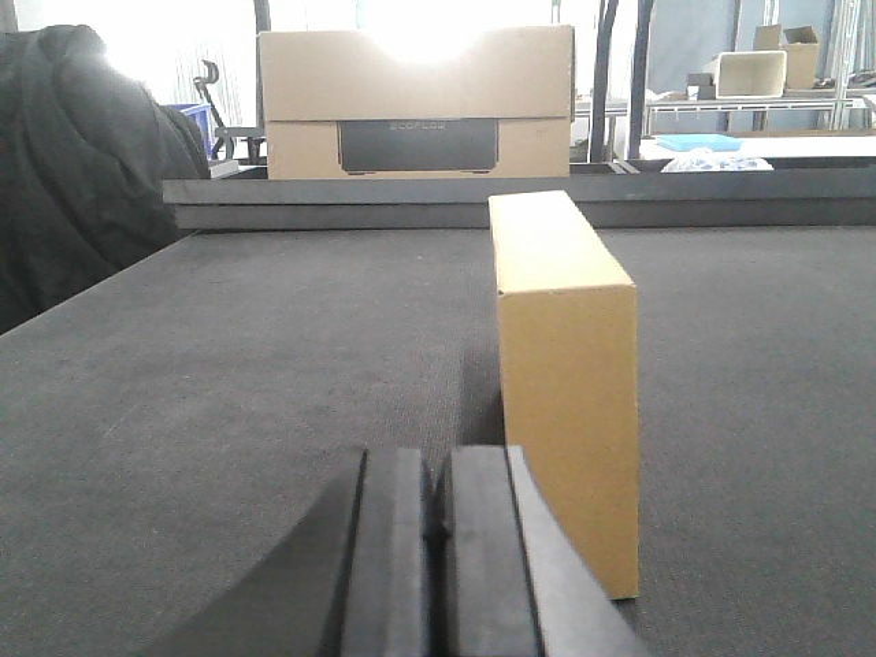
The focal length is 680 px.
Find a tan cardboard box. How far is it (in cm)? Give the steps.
Pixel: (567, 297)
Edges: (504, 400), (635, 391)
Span in pixels = √((635 - 504)² + (400 - 391)²) = 131 px
Actual span ≈ 5.3 cm
Depth = focal length · actual span / span in pixels = 680 · 5.3 / 131 = 27.5 cm
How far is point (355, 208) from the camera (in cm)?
105.5
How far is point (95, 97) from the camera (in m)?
1.18
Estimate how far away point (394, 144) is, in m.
1.04
